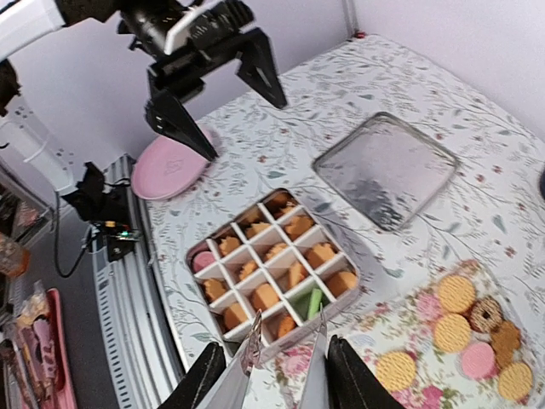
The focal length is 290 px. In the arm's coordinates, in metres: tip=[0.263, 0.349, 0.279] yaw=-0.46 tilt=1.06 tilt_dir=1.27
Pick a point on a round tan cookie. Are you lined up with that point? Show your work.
Round tan cookie: at (396, 366)
Going straight down, the gripper lands at: (340, 366)
Error right in the image ≈ 0.067 m
Error up in the image ≈ -0.011 m
Image right, in the arm's axes = (cos(yaw), sin(yaw)) = (cos(-0.46), sin(-0.46)) = (0.896, -0.444)
Image up, in the arm's axes = (-sin(yaw), cos(yaw)) = (0.444, 0.896)
Move = error right × image right + error up × image up = 0.067 × (0.896, -0.444) + (-0.011) × (0.444, 0.896) = (0.055, -0.040) m
Goal = tip + move = (0.263, 0.349) + (0.055, -0.040) = (0.318, 0.309) m
Length of the move = √(0.055² + (-0.040)²) = 0.068 m
Lined up (within 0.02 m)? 0.068 ≥ 0.02, so no
